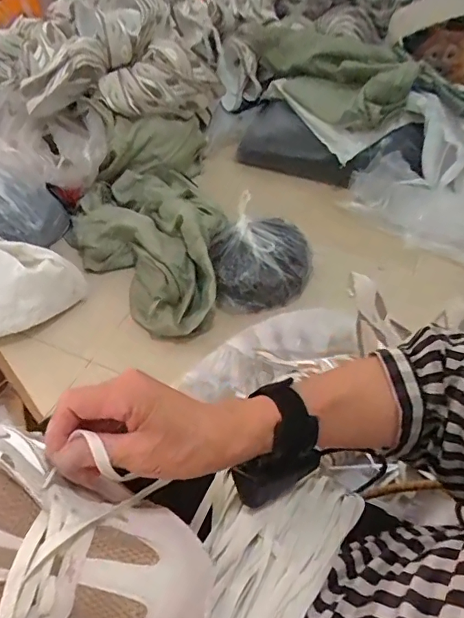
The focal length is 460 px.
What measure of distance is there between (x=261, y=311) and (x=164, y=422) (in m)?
0.847

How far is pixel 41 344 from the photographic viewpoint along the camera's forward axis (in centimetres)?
106.6

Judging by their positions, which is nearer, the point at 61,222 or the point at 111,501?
the point at 111,501

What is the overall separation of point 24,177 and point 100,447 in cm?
110.6

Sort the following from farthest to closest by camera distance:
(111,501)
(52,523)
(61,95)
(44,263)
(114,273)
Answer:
(61,95) > (114,273) > (44,263) > (111,501) > (52,523)

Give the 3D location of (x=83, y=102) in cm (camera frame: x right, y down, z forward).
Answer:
(-45.0, -62.7, 140.5)

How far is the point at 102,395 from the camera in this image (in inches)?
11.27

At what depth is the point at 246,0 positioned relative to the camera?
72.00 inches

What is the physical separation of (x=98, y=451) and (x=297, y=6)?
194.4cm

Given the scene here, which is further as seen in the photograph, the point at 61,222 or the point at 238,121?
the point at 238,121

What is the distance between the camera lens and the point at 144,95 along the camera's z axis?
133.5 cm

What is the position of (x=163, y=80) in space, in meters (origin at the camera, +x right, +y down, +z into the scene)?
(-0.200, -0.667, 1.356)

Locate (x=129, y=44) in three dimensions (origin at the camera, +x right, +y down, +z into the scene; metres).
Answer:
(-0.300, -0.772, 1.355)

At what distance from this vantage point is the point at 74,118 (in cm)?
148.9

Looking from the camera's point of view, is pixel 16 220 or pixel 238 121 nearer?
pixel 16 220

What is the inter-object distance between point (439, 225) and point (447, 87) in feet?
1.157

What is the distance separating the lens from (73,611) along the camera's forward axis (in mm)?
269

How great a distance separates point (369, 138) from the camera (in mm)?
1210

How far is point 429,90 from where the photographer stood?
1.091m

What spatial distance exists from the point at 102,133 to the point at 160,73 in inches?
10.37

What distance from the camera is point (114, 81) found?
134.9cm

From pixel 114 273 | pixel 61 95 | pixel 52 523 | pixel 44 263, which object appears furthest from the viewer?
pixel 61 95

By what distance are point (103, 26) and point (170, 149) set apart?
38.3 cm
